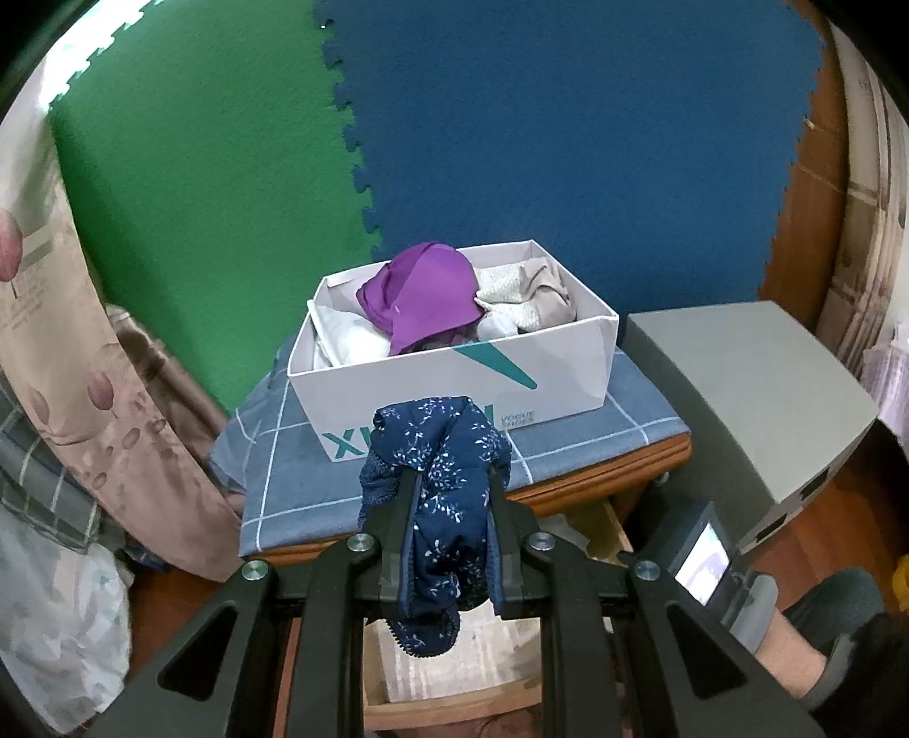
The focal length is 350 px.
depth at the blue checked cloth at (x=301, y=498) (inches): 12
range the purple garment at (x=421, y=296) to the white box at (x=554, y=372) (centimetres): 16
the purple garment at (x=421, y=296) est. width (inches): 5
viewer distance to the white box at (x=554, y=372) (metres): 0.30
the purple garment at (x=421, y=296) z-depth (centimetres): 36
